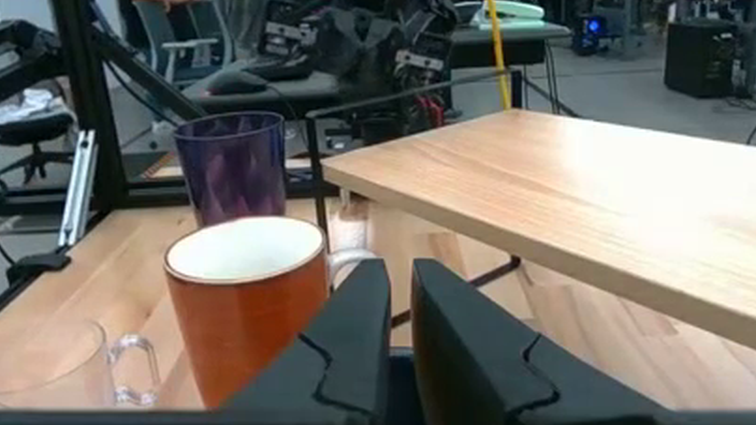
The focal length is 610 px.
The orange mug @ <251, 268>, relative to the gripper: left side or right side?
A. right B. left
B.
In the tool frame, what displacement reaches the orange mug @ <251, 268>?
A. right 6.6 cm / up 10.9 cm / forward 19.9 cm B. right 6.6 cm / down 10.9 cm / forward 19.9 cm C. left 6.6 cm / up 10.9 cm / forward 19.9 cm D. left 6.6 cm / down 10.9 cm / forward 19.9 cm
D.
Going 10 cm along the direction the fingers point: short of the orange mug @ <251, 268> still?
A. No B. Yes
B.
